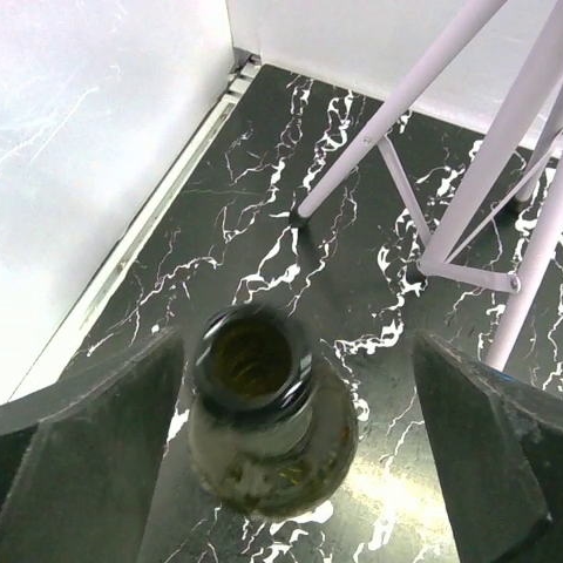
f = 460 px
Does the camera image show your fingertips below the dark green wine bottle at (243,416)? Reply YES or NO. NO
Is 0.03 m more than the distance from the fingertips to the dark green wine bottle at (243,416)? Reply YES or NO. NO
